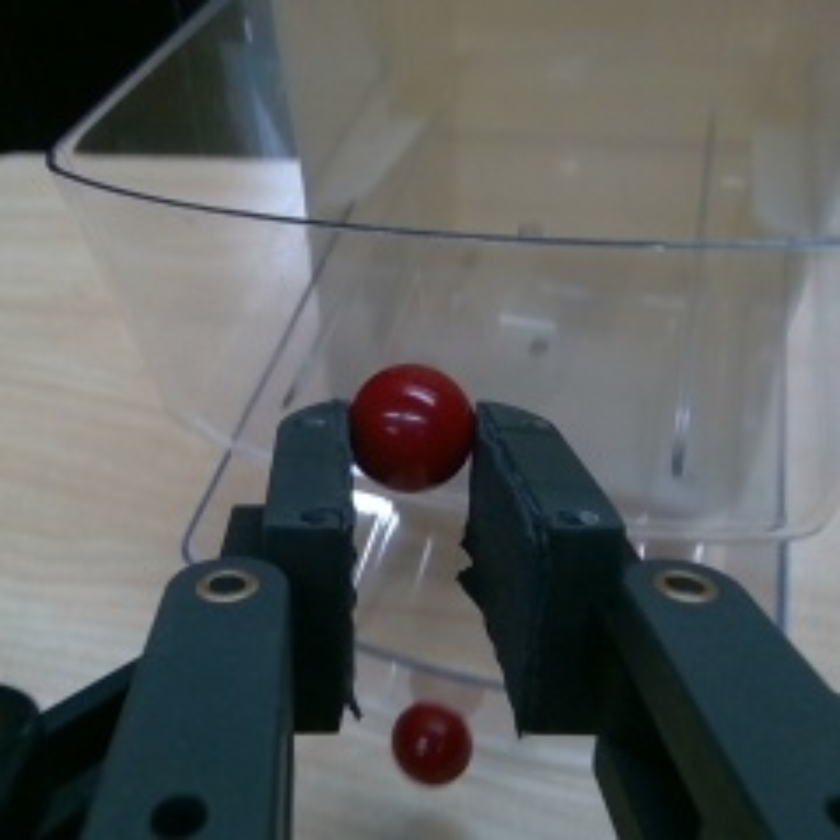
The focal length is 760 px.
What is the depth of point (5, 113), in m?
1.34
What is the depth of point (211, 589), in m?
0.07
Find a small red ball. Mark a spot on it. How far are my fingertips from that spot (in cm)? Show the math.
Where the fingertips would meet: at (408, 463), depth ~ 11.2 cm
Small red ball: at (407, 407), depth ~ 10.3 cm
Forward = object depth - fingertip depth = 10.3 - 11.2 = -0.9 cm
Right of the fingertips ~ -0.1 cm
Down from the fingertips ~ -0.8 cm
Straight-line distance = sqrt(forward**2 + right**2 + down**2) = sqrt((-0.9)**2 + (-0.1)**2 + (-0.8)**2) = 1.2 cm
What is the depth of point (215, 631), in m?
0.06
